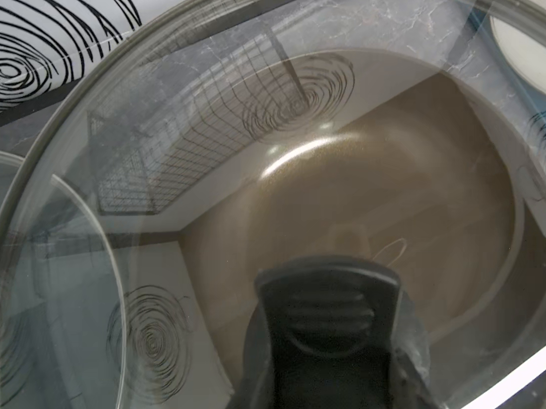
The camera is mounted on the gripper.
Looking through the camera, point (94, 75) is about 0.164 m away.
In this image, the depth of point (57, 43) is roughly 0.401 m.
The distance between the lens and point (40, 191) is 0.173 m.
Measured in 3D, the distance from point (40, 191) to point (372, 323) is 0.161 m.
The distance between the lens and point (21, 101) is 0.442 m.
Of point (372, 323) and point (1, 340), the more remote from the camera is point (1, 340).
